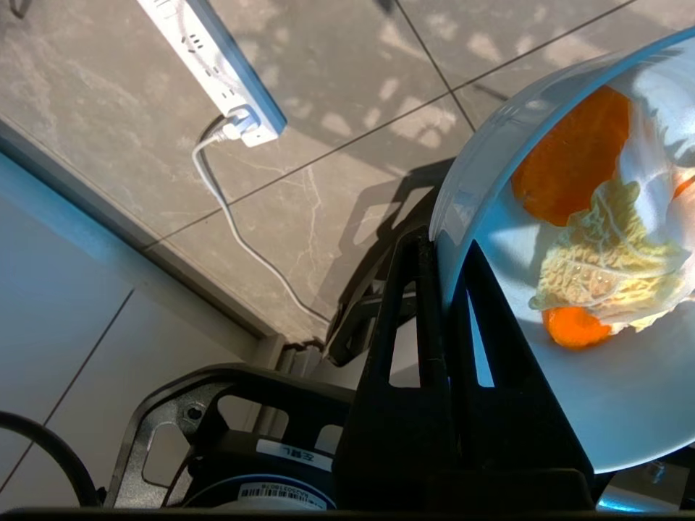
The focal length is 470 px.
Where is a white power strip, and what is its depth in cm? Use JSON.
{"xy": [187, 22], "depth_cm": 50.7}
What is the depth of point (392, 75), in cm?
54.8
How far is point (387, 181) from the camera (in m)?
0.665
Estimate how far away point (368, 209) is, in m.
0.711
